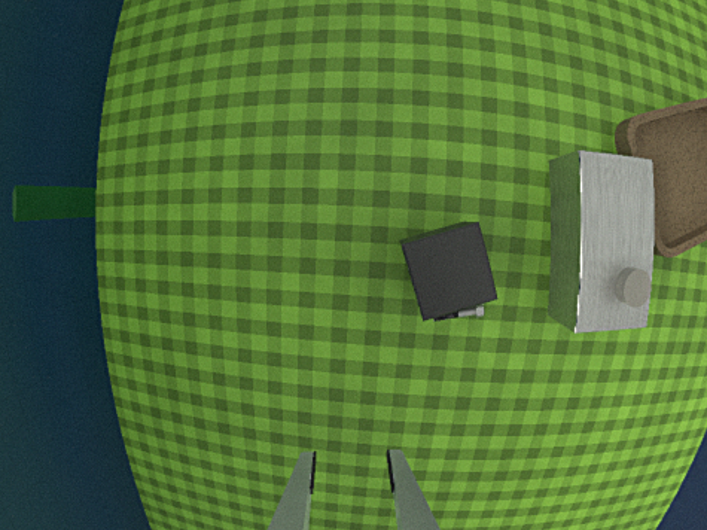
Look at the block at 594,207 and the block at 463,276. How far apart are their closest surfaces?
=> 2.1 inches
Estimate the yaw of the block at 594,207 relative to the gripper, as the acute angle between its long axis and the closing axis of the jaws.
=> 89°
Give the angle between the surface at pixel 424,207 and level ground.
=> 0°
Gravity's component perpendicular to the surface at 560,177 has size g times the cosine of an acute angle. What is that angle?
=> 90°
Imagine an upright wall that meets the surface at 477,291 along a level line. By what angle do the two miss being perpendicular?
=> 0°
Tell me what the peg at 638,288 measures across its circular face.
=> 0.9 inches
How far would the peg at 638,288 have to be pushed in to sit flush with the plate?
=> 0.4 inches
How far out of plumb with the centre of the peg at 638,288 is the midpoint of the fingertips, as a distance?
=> 7.1 inches
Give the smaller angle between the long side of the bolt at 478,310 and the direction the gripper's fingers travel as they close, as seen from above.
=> 10°
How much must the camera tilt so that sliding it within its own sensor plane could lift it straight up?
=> 81°
